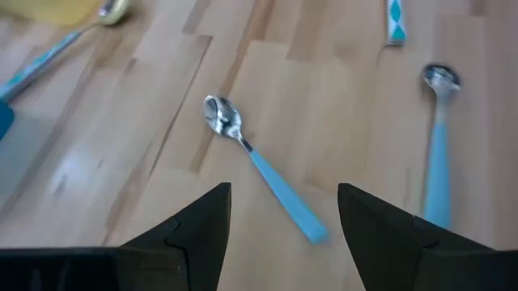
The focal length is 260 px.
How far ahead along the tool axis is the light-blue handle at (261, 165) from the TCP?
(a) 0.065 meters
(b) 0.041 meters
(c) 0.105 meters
(c)
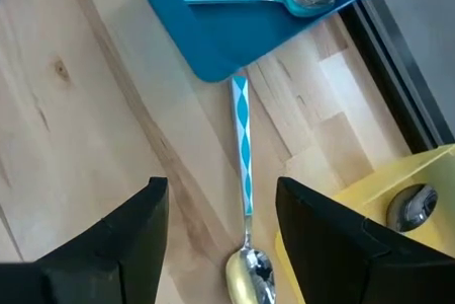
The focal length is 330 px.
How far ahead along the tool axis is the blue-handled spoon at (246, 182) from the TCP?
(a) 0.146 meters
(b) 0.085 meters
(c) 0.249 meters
(a)
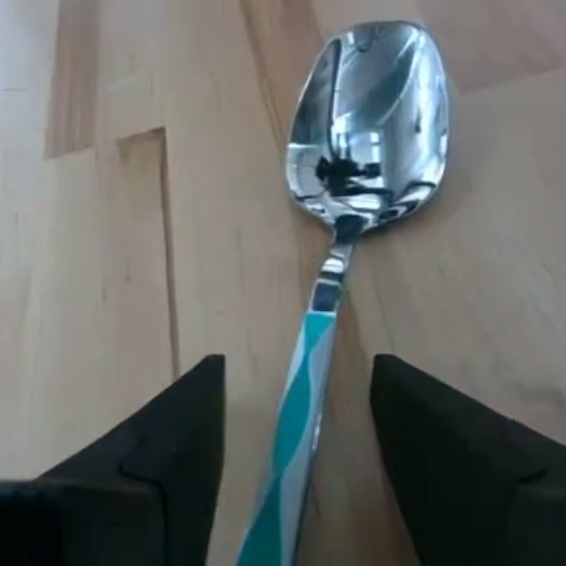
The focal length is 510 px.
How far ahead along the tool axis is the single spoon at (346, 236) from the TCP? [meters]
0.014 meters
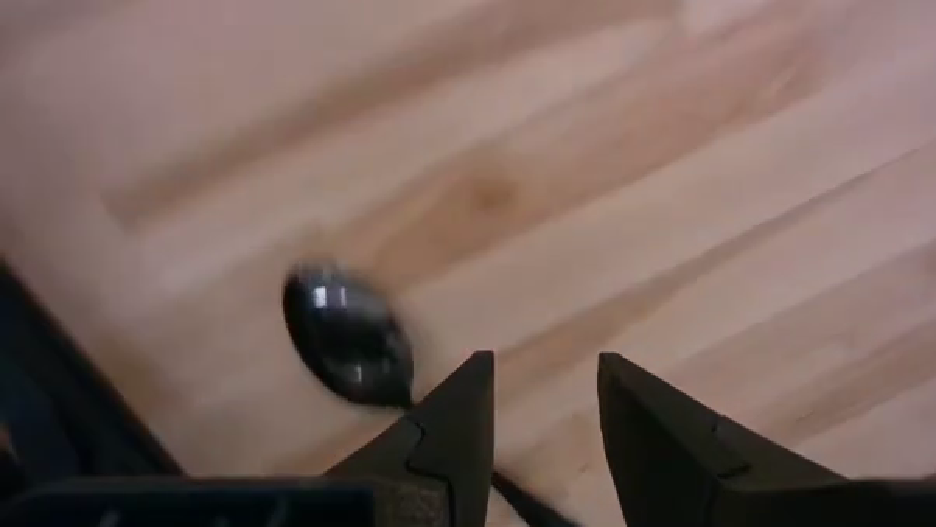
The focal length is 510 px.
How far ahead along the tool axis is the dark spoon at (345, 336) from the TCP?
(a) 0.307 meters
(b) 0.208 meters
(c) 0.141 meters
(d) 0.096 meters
(d)
